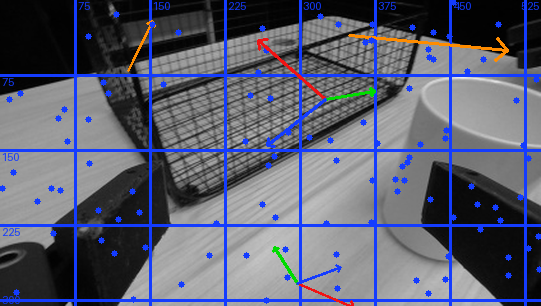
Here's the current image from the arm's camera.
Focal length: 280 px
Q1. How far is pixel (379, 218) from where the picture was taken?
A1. 21.0 centimeters

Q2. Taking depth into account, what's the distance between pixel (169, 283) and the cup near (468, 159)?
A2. 18.2 centimeters

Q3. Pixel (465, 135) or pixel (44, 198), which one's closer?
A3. Pixel (465, 135)

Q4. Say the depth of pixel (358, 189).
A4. 23.5 centimeters

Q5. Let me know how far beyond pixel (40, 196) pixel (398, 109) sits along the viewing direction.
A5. 11.1 centimeters

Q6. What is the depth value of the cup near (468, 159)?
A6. 13.1 centimeters

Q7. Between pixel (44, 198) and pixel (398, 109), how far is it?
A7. 37.7 centimeters

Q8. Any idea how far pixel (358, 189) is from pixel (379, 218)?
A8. 3.2 centimeters

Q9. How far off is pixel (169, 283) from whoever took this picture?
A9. 17.2 centimeters

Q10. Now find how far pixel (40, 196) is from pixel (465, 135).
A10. 30.4 centimeters

